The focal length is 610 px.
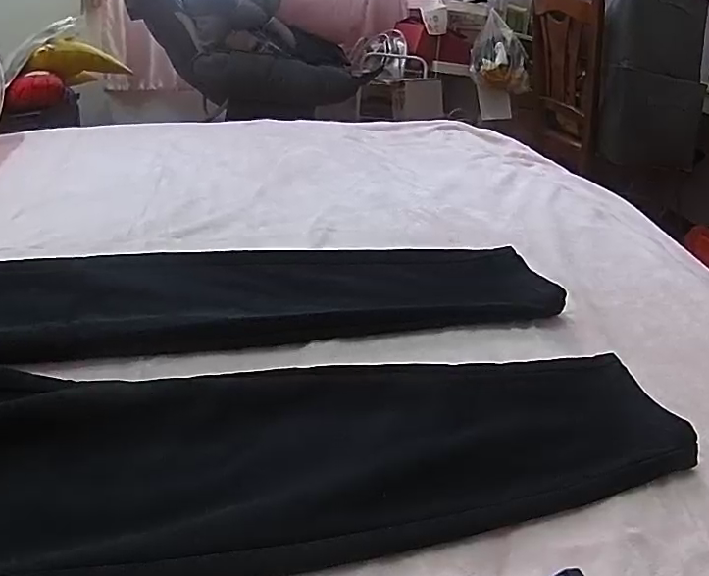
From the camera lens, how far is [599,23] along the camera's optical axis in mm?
1680

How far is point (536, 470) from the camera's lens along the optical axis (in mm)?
368

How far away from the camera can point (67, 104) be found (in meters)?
1.822

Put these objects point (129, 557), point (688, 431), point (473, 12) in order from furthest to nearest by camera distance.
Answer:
point (473, 12) → point (688, 431) → point (129, 557)

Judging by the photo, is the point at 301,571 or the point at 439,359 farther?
the point at 439,359

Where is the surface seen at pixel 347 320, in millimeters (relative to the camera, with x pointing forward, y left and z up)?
(518, 6, -28)

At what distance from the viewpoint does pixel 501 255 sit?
2.185 ft

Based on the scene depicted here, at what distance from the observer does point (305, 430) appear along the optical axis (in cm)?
38.9

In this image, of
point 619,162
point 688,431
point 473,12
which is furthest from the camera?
point 473,12

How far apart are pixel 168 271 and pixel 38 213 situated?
306 mm

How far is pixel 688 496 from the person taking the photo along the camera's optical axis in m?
0.368

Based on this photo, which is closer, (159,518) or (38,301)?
(159,518)

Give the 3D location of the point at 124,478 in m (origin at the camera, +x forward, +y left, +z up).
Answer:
(0.328, 0.137, -0.110)

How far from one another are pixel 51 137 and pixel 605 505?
1232mm

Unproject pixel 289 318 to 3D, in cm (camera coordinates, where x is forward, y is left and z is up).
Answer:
(50.0, 5.3, -2.5)

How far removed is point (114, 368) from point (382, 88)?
1826 mm

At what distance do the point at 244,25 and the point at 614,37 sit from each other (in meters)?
1.128

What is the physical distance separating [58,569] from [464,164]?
0.984 m

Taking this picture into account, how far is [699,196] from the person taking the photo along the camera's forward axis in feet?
7.757

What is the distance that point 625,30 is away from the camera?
5.437 ft

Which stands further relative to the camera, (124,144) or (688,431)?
(124,144)

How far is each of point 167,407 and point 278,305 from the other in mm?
176

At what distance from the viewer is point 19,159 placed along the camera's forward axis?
3.304ft
